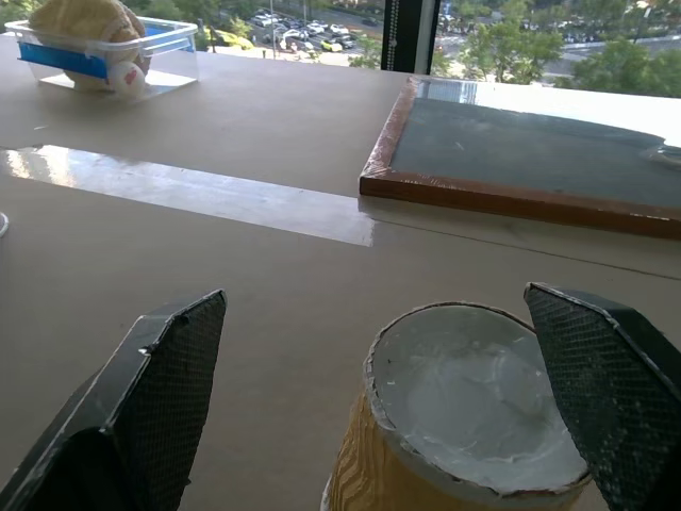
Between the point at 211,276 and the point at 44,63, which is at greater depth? The point at 44,63
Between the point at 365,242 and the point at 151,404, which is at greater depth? The point at 365,242
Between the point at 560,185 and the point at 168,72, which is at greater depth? The point at 168,72
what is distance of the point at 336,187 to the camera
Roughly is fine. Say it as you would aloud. Three hundred eighteen millimetres
